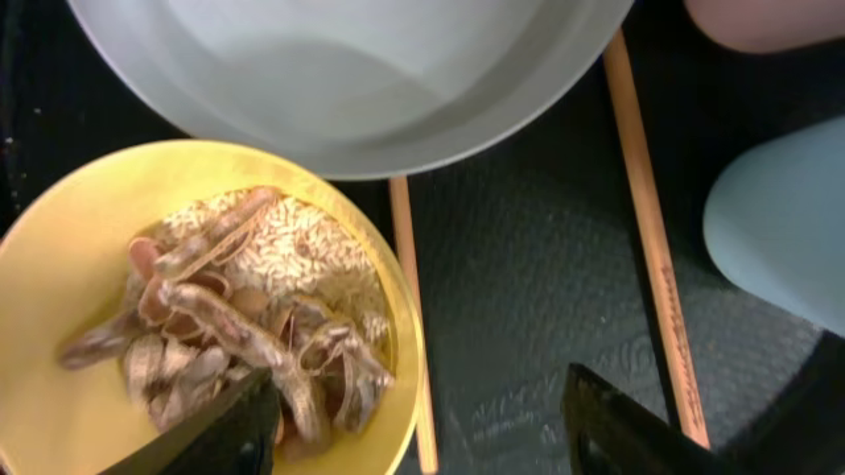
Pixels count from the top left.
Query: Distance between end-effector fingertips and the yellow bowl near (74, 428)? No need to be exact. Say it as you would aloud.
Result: twelve centimetres
